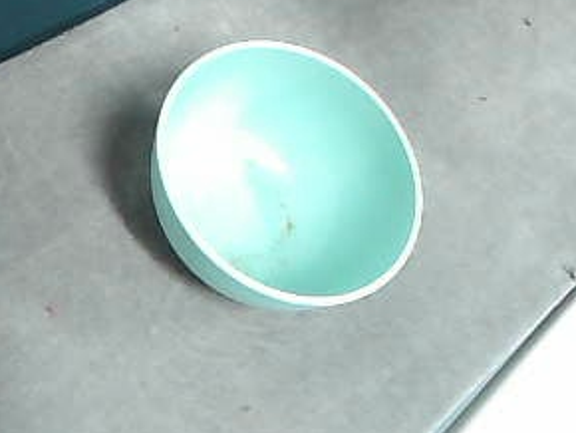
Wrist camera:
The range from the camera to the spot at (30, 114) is 39.0 centimeters.
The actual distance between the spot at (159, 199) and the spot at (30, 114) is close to 7.3 centimeters.
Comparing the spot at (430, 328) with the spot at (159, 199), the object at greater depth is the spot at (430, 328).
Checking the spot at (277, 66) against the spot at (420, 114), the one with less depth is the spot at (277, 66).
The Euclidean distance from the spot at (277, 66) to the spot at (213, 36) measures 6.3 centimeters.
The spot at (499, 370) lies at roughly 45.1 centimeters from the camera.
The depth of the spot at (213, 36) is 45.4 centimeters.
